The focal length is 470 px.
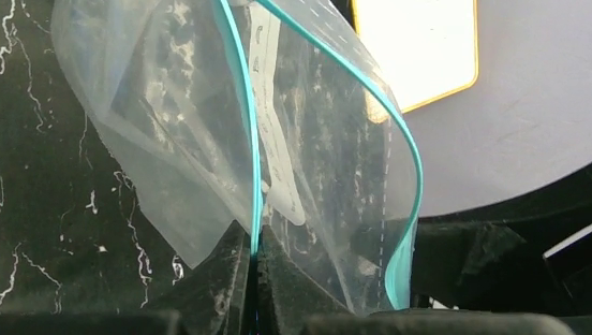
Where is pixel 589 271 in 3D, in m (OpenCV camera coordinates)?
(0.126, 0.045, 0.209)

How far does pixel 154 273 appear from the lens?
36.4cm

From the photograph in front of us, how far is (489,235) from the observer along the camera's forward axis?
22.0cm

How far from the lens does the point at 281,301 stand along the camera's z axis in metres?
0.080

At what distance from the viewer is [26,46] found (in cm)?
26.3

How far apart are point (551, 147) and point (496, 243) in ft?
1.962

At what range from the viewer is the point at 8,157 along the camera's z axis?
25.7cm

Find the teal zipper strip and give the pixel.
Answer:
(247,99)

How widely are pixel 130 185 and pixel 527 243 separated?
25.9 centimetres

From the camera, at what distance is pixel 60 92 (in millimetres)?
285

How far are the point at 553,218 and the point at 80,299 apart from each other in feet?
0.935

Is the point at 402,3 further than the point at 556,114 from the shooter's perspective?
No

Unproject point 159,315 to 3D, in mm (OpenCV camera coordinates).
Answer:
(-11, 11, 35)

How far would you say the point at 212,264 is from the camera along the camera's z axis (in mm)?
100

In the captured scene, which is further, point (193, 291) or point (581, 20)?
point (581, 20)

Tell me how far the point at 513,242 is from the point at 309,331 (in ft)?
0.701

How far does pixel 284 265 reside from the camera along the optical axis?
0.101 m

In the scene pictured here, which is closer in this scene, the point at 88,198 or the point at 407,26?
the point at 88,198
